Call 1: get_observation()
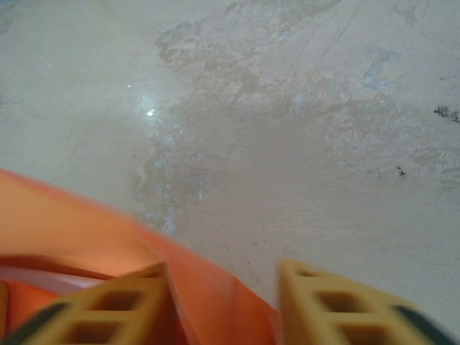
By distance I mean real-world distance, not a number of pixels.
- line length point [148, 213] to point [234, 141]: 11.5 centimeters
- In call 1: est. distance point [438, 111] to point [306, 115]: 11.7 centimeters
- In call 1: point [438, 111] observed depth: 25.6 centimeters
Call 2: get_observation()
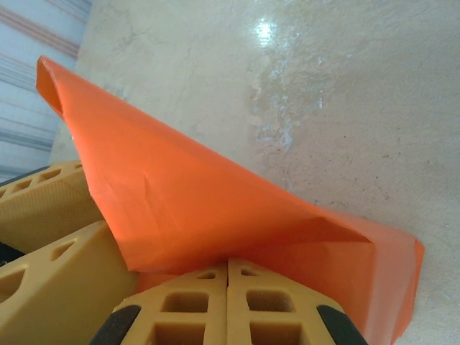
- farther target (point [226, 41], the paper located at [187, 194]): point [226, 41]
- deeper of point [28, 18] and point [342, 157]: point [28, 18]
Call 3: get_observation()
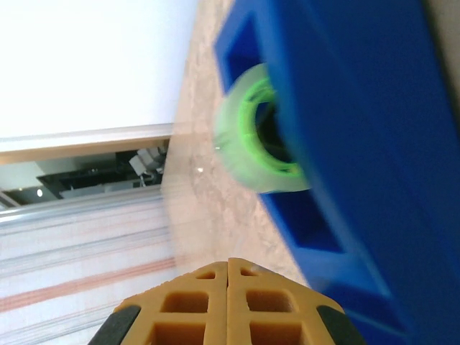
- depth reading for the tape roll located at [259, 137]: 9.2 centimeters
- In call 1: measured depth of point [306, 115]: 28.8 centimeters
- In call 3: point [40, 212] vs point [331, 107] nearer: point [331, 107]
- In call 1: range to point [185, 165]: 30.0 centimeters
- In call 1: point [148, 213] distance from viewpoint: 28.8 centimeters
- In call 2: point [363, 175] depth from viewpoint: 22.0 centimeters
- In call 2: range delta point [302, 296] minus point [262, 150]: -21.2 centimeters
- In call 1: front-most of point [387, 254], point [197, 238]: point [387, 254]
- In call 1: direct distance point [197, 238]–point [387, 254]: 16.0 centimeters
